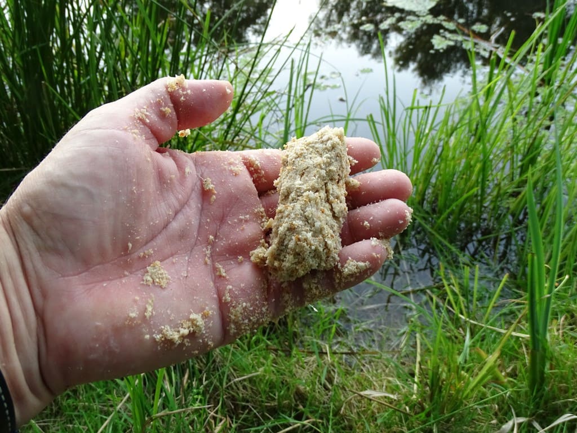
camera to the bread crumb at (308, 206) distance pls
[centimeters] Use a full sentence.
Looking through the camera, the bread crumb at (308, 206) is about 27.2 centimeters away.
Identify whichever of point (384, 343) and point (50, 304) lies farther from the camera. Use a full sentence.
Between point (384, 343) and point (50, 304), the more distant from the lens is point (384, 343).
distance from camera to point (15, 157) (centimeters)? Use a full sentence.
Point (15, 157) has a depth from the camera of 36.9 centimeters.
